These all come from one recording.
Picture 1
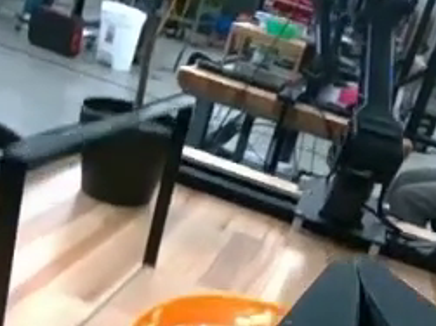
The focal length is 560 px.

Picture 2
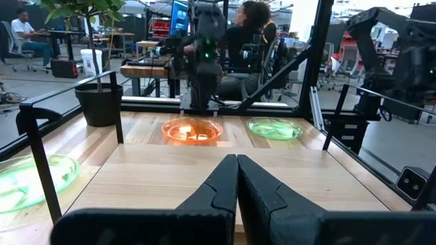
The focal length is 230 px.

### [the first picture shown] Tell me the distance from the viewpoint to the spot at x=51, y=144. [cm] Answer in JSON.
{"answer_cm": 25.9}

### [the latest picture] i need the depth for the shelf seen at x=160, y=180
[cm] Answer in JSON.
{"answer_cm": 33.2}

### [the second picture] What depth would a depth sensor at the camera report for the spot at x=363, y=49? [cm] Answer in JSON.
{"answer_cm": 82.6}

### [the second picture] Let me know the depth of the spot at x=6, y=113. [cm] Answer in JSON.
{"answer_cm": 292.0}

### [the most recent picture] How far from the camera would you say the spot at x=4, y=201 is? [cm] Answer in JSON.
{"answer_cm": 33.4}

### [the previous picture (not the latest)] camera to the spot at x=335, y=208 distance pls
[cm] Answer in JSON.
{"answer_cm": 74.9}

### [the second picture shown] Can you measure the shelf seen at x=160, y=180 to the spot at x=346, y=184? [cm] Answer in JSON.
{"answer_cm": 28.6}

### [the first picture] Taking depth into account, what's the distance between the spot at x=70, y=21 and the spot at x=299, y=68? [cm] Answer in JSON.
{"answer_cm": 377.5}

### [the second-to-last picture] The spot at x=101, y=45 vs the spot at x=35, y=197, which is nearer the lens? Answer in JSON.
{"answer": "spot at x=35, y=197"}

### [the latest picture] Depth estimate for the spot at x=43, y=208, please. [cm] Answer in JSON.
{"answer_cm": 32.6}

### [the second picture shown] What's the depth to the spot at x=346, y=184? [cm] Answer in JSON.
{"answer_cm": 35.3}

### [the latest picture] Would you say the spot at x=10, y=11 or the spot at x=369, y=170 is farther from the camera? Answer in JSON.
{"answer": "spot at x=10, y=11"}

